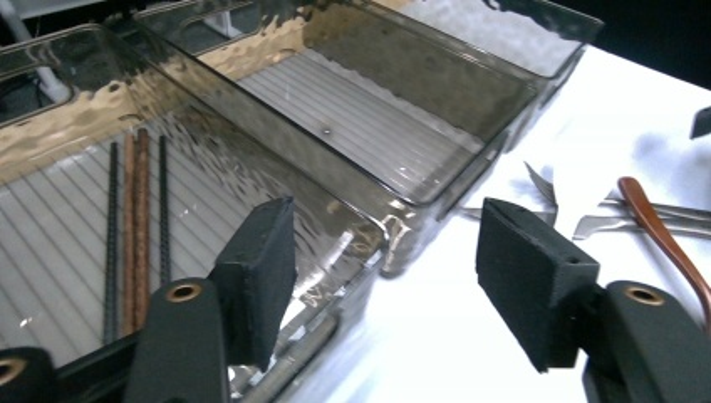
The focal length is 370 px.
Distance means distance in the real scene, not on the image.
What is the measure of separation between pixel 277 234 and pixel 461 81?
261mm

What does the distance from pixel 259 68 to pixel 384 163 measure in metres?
0.17

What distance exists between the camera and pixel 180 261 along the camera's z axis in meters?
0.23

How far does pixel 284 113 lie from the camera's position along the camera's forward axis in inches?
12.98

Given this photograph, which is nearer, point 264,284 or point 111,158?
point 264,284

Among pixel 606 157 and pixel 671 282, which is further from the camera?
pixel 606 157

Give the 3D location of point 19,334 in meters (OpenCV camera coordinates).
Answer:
(-0.178, 0.070, 0.191)

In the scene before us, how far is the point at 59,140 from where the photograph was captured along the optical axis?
0.27 metres

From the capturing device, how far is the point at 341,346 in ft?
0.67

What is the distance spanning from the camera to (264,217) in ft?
0.30

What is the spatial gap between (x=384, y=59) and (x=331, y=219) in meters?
0.21

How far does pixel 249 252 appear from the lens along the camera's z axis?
0.244 feet

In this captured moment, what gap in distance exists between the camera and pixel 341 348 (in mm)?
204

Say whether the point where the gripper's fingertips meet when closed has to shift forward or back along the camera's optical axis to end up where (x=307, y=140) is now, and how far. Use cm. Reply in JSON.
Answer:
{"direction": "forward", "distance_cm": 8.9}

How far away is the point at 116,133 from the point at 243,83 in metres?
0.12

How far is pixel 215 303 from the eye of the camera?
64mm

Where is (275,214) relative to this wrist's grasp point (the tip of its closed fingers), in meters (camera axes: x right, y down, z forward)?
(-0.030, -0.004, -0.022)

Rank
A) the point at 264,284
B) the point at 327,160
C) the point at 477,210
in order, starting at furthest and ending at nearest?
the point at 477,210 > the point at 327,160 > the point at 264,284

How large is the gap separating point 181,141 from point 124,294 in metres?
0.12

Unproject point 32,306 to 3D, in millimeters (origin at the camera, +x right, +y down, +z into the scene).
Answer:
(-180, 58, 201)

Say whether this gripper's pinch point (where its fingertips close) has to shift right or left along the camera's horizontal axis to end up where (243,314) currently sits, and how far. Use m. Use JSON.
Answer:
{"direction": "left", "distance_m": 0.032}

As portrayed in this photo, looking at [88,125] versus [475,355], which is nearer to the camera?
[475,355]

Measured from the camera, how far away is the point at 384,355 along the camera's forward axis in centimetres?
20.4

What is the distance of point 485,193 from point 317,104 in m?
0.17

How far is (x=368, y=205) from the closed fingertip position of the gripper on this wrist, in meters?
0.08

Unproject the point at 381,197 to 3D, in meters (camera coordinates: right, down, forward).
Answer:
(0.013, -0.002, 0.184)

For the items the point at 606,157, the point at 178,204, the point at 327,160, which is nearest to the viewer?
the point at 327,160
